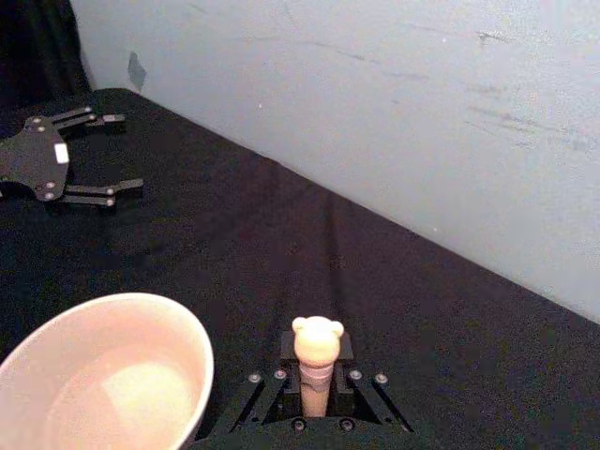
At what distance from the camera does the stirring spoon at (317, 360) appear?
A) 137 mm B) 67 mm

A

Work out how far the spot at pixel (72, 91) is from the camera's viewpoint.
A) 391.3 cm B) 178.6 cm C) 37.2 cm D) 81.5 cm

D

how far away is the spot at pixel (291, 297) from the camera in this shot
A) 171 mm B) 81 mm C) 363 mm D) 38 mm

C

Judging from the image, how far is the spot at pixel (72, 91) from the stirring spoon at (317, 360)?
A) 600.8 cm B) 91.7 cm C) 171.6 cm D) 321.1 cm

B

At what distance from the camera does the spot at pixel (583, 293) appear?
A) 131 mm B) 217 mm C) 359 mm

C

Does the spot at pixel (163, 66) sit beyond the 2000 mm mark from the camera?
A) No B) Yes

A

